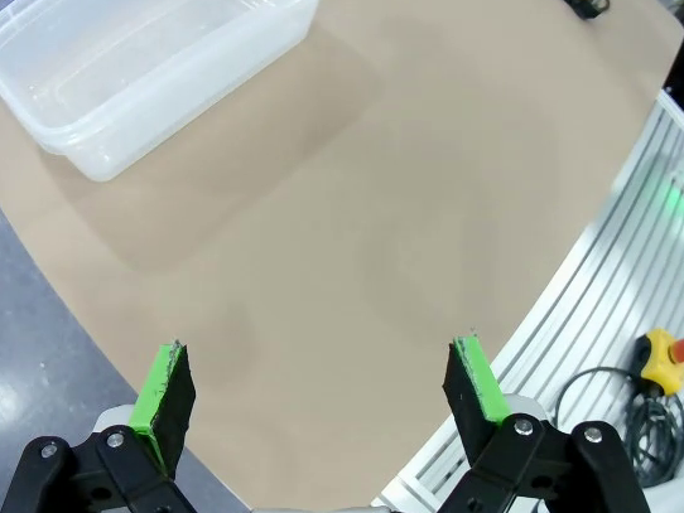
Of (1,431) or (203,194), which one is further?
(1,431)

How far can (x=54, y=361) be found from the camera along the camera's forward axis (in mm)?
1117

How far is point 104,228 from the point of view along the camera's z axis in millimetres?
382

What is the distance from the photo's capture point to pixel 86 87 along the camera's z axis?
412 millimetres

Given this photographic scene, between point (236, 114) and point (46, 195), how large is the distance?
21.0 cm

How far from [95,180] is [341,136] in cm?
24.6

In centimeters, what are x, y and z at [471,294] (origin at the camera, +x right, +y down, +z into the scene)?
(12.5, 3.6, 42.8)

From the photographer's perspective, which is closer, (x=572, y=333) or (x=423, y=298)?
(x=423, y=298)

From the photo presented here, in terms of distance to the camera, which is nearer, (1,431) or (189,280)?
(189,280)

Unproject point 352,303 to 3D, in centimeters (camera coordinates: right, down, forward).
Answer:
(1.0, 4.1, 40.4)

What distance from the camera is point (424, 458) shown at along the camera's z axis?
0.516 m

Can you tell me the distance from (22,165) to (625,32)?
934mm

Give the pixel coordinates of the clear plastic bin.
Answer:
(189,83)

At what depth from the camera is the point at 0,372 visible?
1069mm

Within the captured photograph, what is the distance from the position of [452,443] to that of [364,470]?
211 mm

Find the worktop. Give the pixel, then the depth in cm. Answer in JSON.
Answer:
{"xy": [422, 211], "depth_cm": 44.6}

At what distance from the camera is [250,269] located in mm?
397

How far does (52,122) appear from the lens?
15.49 inches

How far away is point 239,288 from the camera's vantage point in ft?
1.279
